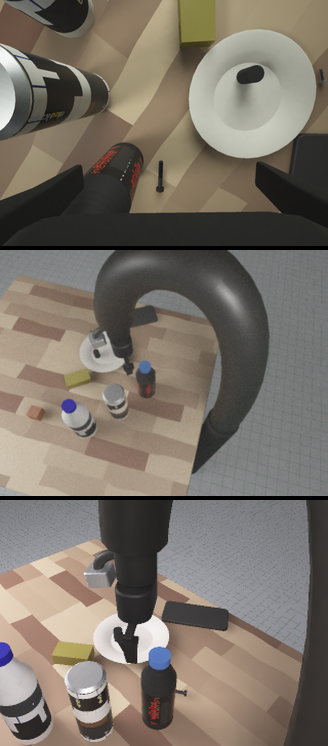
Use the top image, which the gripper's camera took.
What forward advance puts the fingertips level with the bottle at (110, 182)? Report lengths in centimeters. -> 2.3 cm
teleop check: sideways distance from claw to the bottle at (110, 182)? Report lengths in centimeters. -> Left 4.5 cm
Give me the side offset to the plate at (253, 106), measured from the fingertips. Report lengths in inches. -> Right 4.3 in
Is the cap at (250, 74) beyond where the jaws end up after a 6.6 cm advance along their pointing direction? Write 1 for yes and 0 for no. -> 1
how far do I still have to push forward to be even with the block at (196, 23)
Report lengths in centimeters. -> 9.7 cm
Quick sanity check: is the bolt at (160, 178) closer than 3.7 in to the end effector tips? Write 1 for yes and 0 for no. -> 0
